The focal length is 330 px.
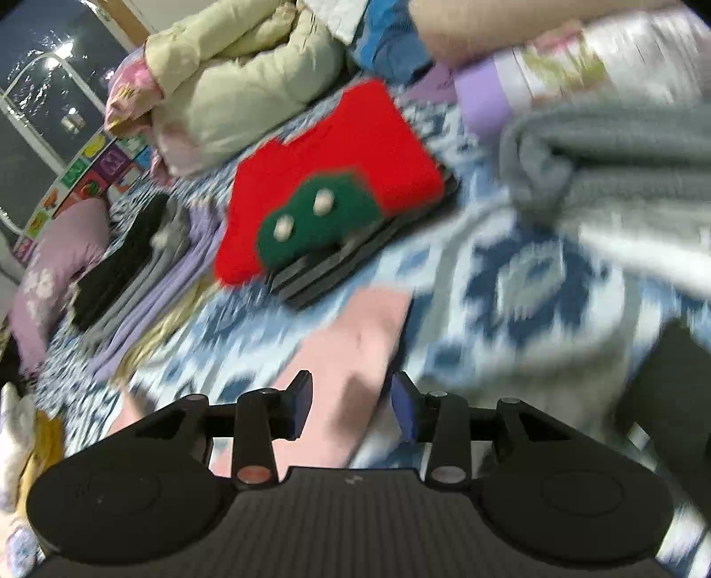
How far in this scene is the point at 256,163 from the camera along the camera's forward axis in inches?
12.88

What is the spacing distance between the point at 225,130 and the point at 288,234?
55.5 cm

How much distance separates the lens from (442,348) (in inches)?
7.42

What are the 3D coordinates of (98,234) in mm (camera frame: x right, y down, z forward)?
(-1006, -269, 1016)

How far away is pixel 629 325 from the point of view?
5.26 inches

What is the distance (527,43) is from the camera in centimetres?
12.3

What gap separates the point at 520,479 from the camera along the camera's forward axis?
51 mm

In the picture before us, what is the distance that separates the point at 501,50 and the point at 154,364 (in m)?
0.45

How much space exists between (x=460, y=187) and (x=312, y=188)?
5.03 inches

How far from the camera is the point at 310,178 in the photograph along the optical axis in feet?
0.78

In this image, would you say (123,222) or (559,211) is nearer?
(559,211)

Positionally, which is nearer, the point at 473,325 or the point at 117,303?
the point at 473,325

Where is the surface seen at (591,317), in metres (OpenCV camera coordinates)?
(0.133, 0.008, 0.149)

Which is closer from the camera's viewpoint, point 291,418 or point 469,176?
point 291,418

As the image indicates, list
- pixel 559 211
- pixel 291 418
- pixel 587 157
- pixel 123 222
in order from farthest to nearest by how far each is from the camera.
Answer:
pixel 123 222
pixel 559 211
pixel 587 157
pixel 291 418

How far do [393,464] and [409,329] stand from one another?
3.37 inches

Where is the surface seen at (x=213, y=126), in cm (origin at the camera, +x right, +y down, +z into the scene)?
(-29.6, -37.5, 59.0)

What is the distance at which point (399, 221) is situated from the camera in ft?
0.81

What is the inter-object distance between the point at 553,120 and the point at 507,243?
9.4 cm

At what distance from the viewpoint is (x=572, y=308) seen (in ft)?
0.52

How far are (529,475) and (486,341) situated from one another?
0.435ft

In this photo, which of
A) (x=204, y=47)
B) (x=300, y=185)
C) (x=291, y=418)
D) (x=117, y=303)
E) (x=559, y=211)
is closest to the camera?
(x=291, y=418)

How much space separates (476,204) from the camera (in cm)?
24.2
